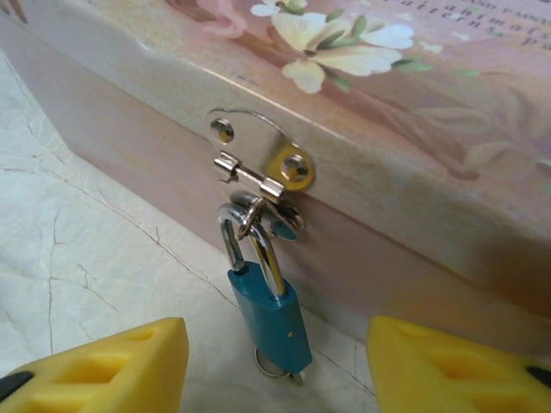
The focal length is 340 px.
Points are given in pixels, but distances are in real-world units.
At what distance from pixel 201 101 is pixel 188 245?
0.257 feet

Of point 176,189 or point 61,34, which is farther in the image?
point 176,189

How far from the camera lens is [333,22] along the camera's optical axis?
0.07 m

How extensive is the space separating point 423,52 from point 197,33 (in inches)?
1.74

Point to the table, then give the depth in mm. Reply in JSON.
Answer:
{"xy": [95, 249], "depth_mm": 130}

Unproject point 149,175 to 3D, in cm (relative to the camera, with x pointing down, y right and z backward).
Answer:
(-1.1, -4.3, -11.8)

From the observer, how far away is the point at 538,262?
0.158 feet

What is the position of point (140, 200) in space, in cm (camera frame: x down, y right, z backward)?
(-0.3, -5.5, -14.3)

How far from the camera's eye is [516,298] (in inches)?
2.18

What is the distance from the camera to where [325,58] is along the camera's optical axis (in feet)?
0.21

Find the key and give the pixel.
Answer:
(275,372)

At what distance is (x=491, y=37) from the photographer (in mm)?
70

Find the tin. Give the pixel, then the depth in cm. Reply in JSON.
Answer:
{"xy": [413, 198], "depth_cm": 5.3}

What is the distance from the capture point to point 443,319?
0.08 m

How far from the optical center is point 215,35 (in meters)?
0.07

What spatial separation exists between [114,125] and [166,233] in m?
0.05

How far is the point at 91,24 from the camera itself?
0.227ft

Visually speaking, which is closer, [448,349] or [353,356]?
[448,349]

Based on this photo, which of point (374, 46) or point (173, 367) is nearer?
point (374, 46)

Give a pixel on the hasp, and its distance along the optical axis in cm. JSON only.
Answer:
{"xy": [258, 176], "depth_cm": 7.0}

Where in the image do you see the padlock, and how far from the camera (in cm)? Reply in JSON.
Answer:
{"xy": [268, 317], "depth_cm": 8.6}

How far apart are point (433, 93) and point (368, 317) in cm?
6.3
